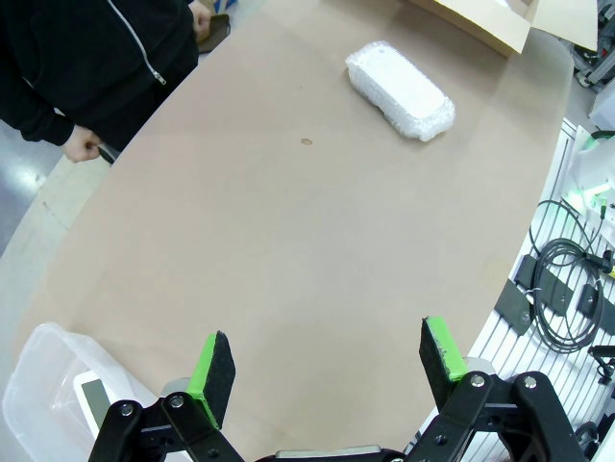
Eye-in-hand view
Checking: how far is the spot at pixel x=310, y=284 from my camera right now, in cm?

45.1

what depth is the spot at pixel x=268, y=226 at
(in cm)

46.7

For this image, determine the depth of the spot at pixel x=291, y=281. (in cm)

45.2

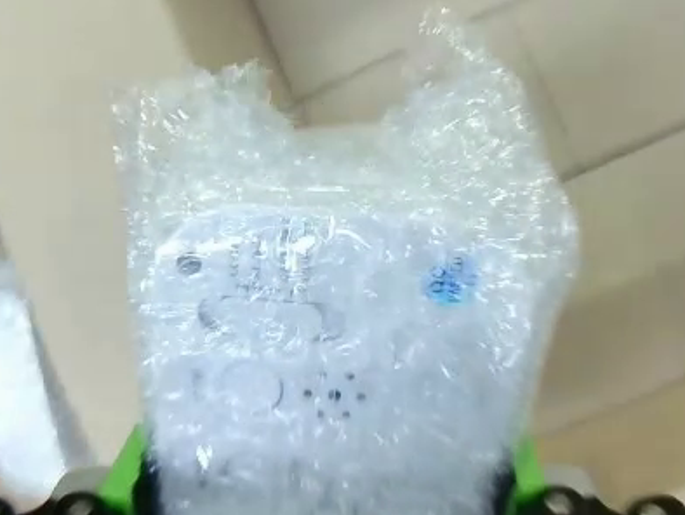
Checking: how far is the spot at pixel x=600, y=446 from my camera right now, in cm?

28.7

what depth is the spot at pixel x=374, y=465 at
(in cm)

12.1

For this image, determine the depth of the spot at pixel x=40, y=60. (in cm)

25.3

